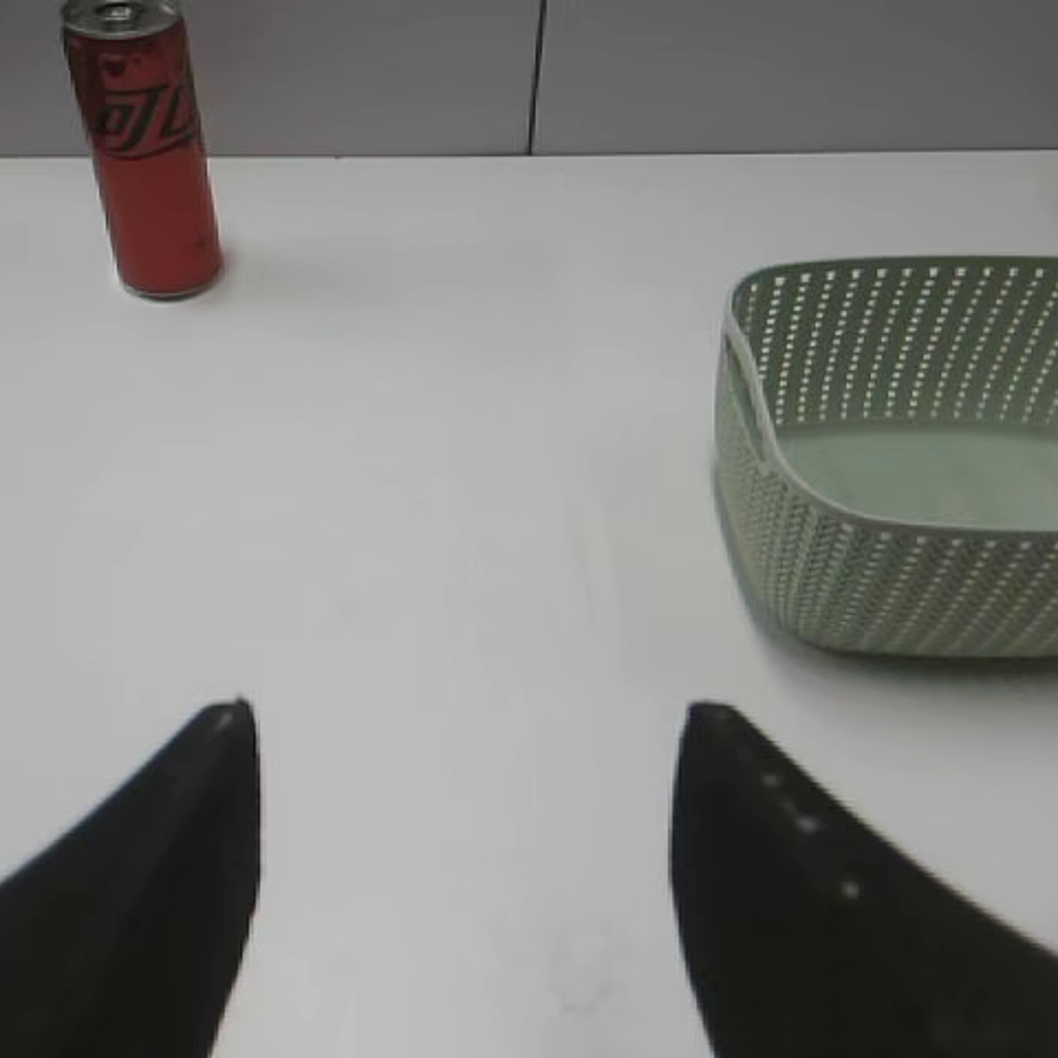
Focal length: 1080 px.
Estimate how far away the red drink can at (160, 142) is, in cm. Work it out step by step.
Real size ≈ 5.1 cm
Edge pixels: (93, 154), (202, 136)
Apparent size = √((202 − 93)² + (154 − 136)²) = 110 px
Depth = focal length × real size ÷ apparent size = 1080 × 5.1 ÷ 110 = 50.1 cm
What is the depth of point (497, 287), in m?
0.579
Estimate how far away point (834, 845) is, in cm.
8.7
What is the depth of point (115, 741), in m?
0.382
